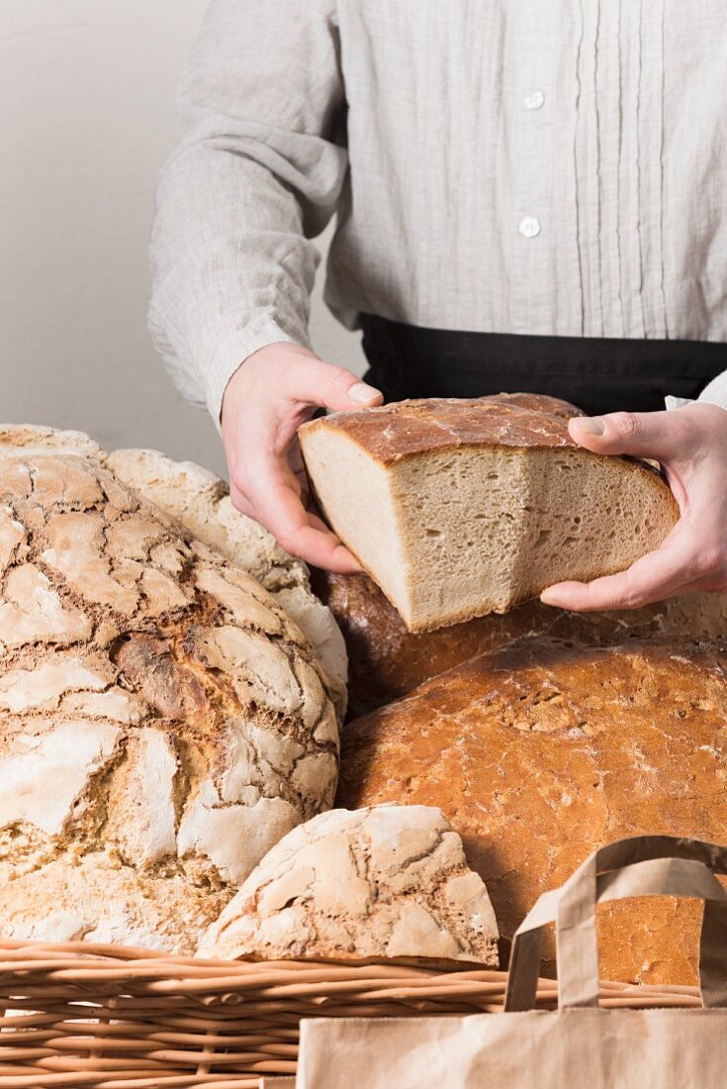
Please estimate how far the spot at pixel (301, 400) lies from the flour-dusted bread located at (479, 503). -> 6.6 inches.
How far is the flour-dusted bread located at (479, 503) from where the picture was taken? -> 36.4 inches.
Can you tell how far the spot at pixel (90, 915) is from the camera? -> 32.1 inches.
Camera distance of the spot at pixel (477, 724)? -> 37.8 inches.
depth of the spot at pixel (301, 400) -> 40.8 inches.
The spot at pixel (547, 455) from the spot at pixel (477, 724), distance? -> 6.5 inches.
